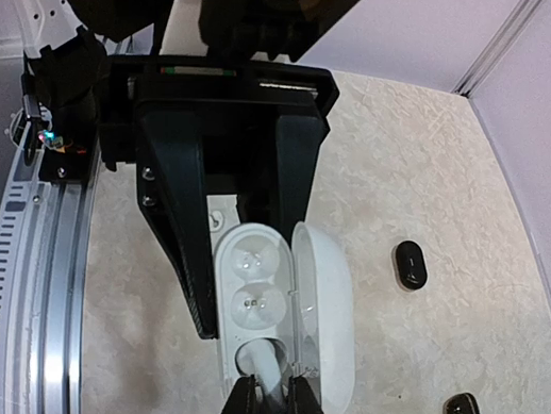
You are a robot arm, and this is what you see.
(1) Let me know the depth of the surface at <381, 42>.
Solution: Roughly 63.9 cm.
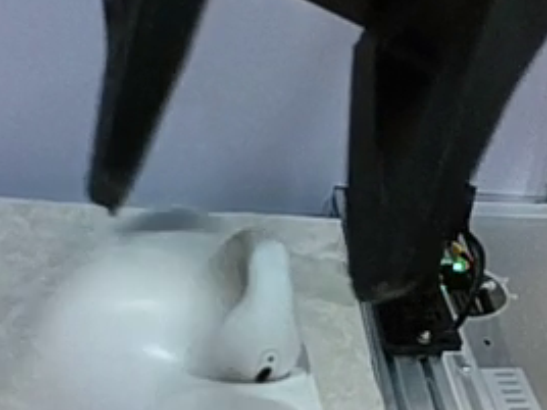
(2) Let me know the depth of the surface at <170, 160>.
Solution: Roughly 80.7 cm.
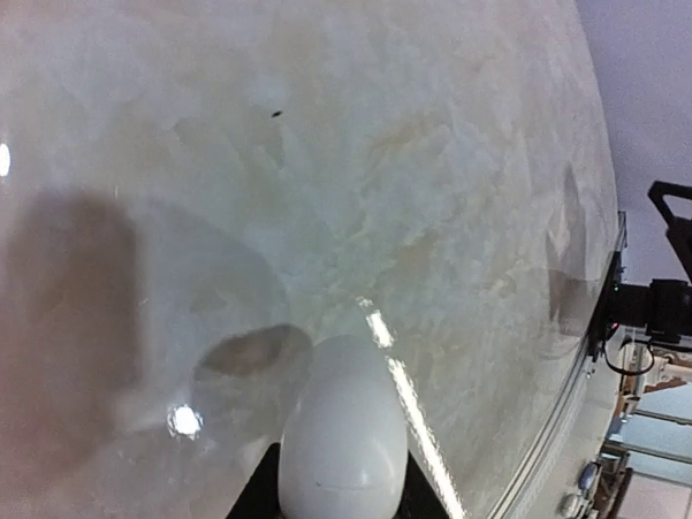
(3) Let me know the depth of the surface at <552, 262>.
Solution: Roughly 31.3 cm.
